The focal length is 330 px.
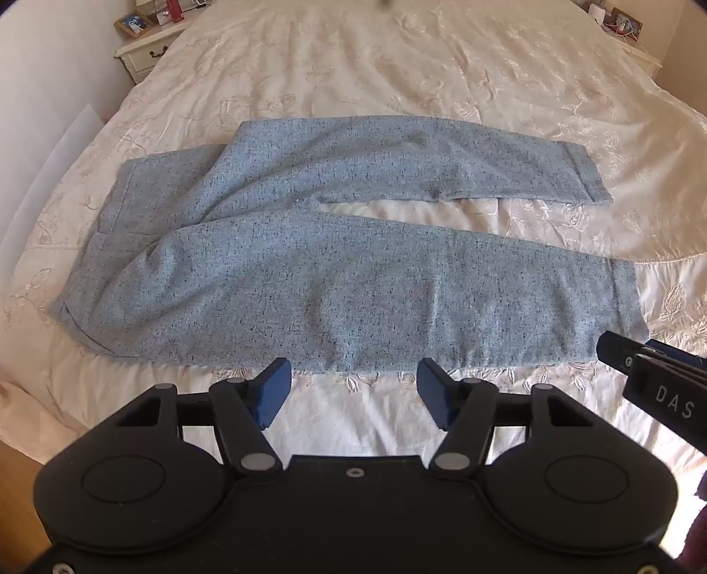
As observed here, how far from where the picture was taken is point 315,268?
0.361 m

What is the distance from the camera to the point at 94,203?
414 millimetres

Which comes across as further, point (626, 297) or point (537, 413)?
point (626, 297)

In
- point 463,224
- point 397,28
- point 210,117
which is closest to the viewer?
point 463,224

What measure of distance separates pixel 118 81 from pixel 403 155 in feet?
5.415

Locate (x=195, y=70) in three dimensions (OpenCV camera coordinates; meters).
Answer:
(-0.394, -0.522, 0.588)

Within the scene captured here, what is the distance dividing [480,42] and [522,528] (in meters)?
0.893

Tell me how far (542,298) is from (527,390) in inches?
4.18

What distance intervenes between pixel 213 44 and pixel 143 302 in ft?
2.508

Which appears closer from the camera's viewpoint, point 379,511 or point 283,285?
point 379,511

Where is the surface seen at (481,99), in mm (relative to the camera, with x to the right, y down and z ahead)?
(217, -333, 483)

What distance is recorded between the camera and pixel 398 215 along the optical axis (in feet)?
1.283

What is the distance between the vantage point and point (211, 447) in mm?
266

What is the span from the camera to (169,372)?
0.311m

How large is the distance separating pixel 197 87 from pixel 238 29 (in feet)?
1.142

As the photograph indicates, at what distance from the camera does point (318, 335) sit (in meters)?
0.329

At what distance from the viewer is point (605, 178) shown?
40.8 centimetres

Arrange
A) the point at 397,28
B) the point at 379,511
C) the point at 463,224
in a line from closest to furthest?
the point at 379,511 < the point at 463,224 < the point at 397,28

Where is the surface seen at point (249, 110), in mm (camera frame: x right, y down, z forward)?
(-191, -309, 490)

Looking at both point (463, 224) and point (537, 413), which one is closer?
point (537, 413)

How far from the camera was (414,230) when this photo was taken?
36.9 cm

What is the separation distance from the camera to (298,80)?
522 millimetres

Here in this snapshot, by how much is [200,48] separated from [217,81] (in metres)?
0.293
